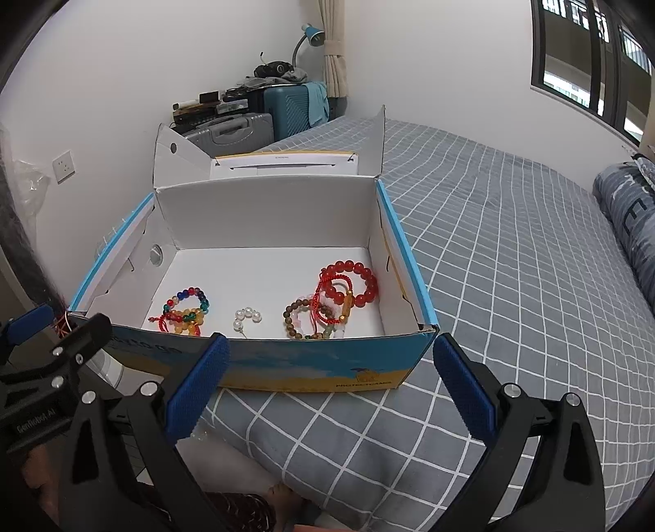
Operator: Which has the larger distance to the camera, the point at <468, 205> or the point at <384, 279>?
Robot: the point at <468, 205>
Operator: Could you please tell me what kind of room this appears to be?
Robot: It appears to be a bedroom, with a bed beside white walls and a window.
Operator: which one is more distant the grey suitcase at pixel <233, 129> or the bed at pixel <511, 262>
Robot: the grey suitcase
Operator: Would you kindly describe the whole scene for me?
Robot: An open cardboard box with a white interior and blue edges sits on grey bedding with a white grid pattern, and it holds several beaded items. Behind it are suitcases with assorted things piled on top, a small lamp and a curtain. Black gripper fingers with blue pads reach in from the bottom of the view.
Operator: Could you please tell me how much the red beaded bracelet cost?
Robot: Sorry, I can't tell its price from the photo.
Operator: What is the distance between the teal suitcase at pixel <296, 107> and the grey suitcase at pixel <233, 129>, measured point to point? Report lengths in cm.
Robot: roughly 35.2 centimeters
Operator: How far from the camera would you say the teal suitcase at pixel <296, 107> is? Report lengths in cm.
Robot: roughly 99.9 centimeters
